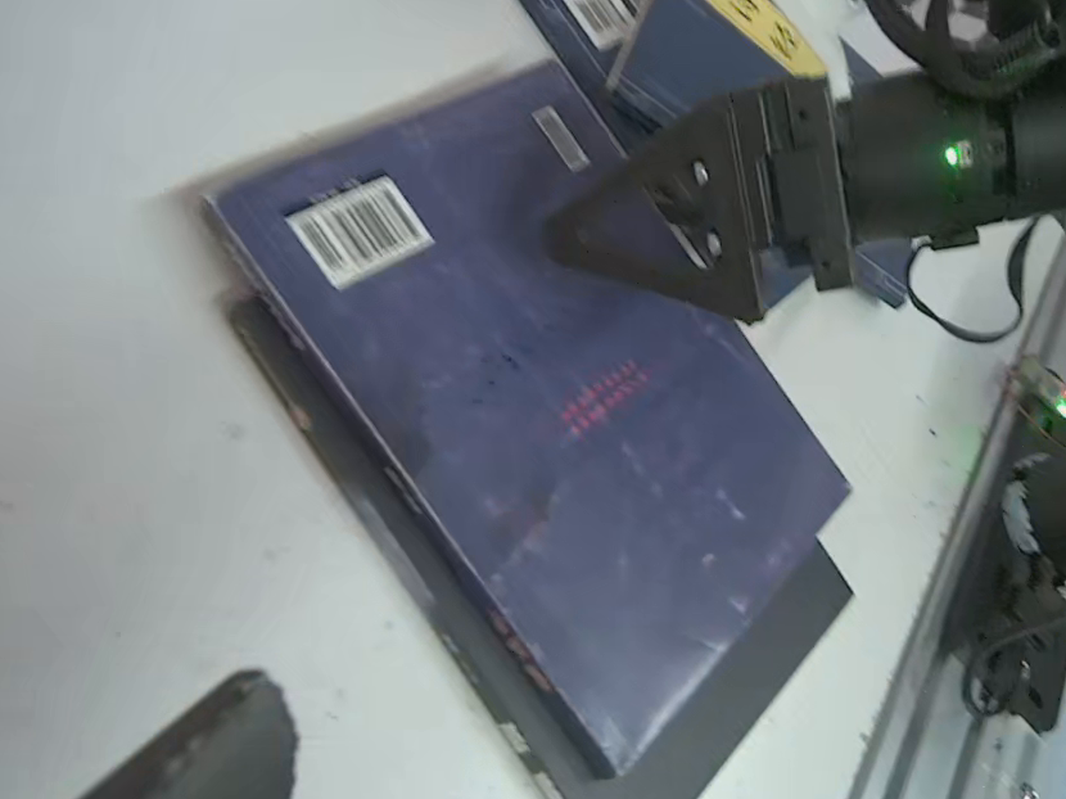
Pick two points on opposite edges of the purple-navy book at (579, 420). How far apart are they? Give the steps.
Actual span ~ 21.7 cm
Opposite edges: (378, 129), (734, 643)
Span in pixels = sqrt((734 - 378)**2 + (643 - 129)**2) = 625 px
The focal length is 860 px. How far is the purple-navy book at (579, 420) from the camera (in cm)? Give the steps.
Distance = focal length * actual span / span in pixels = 860 * 21.7 / 625 = 29.9 cm
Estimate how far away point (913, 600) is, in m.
0.406
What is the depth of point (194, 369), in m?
0.281
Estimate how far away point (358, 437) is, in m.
0.281
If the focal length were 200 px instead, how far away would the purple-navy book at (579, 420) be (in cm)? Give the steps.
Distance = focal length * actual span / span in pixels = 200 * 21.7 / 625 = 6.9 cm
